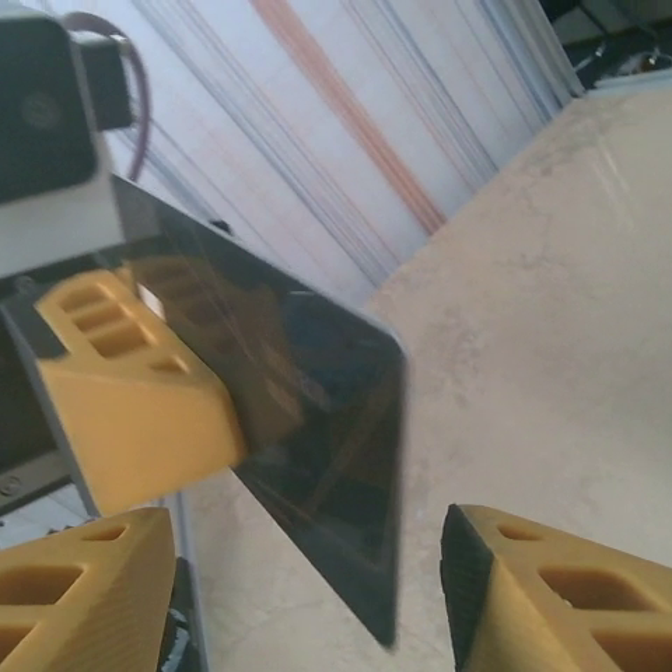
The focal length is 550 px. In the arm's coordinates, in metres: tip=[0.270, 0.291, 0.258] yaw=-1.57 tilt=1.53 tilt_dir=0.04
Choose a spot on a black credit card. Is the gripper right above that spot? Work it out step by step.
Black credit card: at (312, 371)
Going straight down, the gripper lands at: (311, 531)
Error right in the picture ≈ 0.023 m
Error up in the picture ≈ -0.006 m (measured parallel to the ground, though from here the point appears above the landing spot)
Picture right, in the arm's axes = (cos(yaw), sin(yaw)) = (cos(-1.57), sin(-1.57)) = (0.001, -1.000)
Picture up, in the arm's axes = (-sin(yaw), cos(yaw)) = (1.000, 0.001)
Move = error right × picture right + error up × picture up = 0.023 × (0.001, -1.000) + (-0.006) × (1.000, 0.001) = (-0.006, -0.023) m
New position = tip + move = (0.270, 0.291) + (-0.006, -0.023) = (0.264, 0.268) m
Distance to move = √((-0.006)² + (-0.023)²) = 0.024 m
Lined up (within 0.02 m)? 0.024 ≥ 0.02, so no
